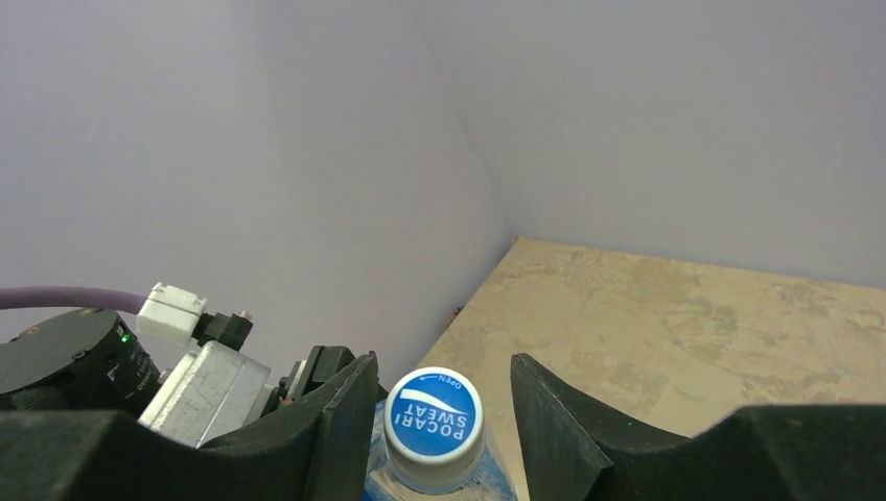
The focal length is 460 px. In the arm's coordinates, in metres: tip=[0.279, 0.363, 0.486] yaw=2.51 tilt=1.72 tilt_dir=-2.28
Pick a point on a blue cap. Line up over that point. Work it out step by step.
Blue cap: at (434, 423)
Going straight down, the gripper lands: below the picture
Gap right in the picture ~ -0.004 m
Gap up in the picture ~ -0.019 m, ignoring height (the point only appears above the landing spot because of the viewpoint)
Picture right, in the arm's axes = (cos(yaw), sin(yaw)) = (cos(2.51), sin(2.51)) = (-0.807, 0.590)
Picture up, in the arm's axes = (-sin(yaw), cos(yaw)) = (-0.590, -0.807)
Move = gap right * picture right + gap up * picture up = -0.004 * (-0.807, 0.590) + (-0.019) * (-0.590, -0.807) = (0.014, 0.013) m
Goal = tip + move = (0.279, 0.363) + (0.014, 0.013) = (0.293, 0.376) m
Length of the move = sqrt(0.014**2 + 0.013**2) = 0.019 m
Already lined up (within 0.02 m)? 0.019 < 0.02, so yes
